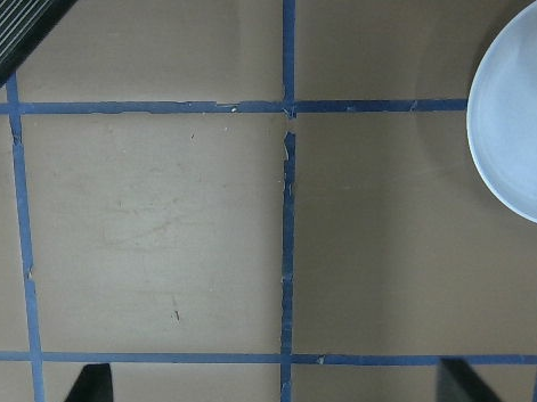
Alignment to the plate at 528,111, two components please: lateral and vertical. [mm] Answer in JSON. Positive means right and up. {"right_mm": 236, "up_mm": 86}
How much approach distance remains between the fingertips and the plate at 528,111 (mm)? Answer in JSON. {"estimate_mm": 296}
